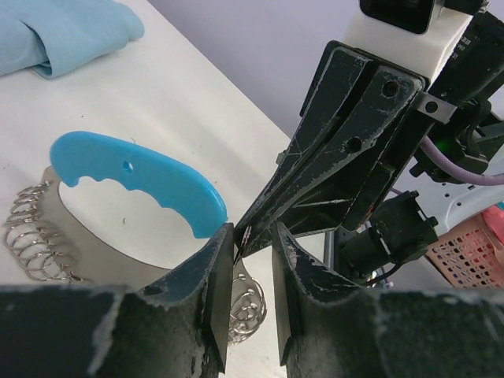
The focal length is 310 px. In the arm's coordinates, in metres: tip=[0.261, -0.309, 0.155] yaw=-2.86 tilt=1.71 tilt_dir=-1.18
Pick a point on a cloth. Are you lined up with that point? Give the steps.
Cloth: pixel (53, 37)
Spot straight below the gripper: (245, 233)
Error right in the image ≈ -0.174 m
Error up in the image ≈ 0.223 m
Image right, in the arm's axes = (cos(yaw), sin(yaw)) = (cos(-2.86), sin(-2.86)) = (-0.961, -0.278)
Image up, in the arm's axes = (-sin(yaw), cos(yaw)) = (0.278, -0.961)
Move = error right × image right + error up × image up = -0.174 × (-0.961, -0.278) + 0.223 × (0.278, -0.961) = (0.229, -0.166) m
Goal = tip + move = (0.261, -0.309) + (0.229, -0.166) = (0.490, -0.475) m
Distance to move = √(0.229² + (-0.166)²) = 0.283 m
Lined up (within 0.02 m)? 0.283 ≥ 0.02, so no
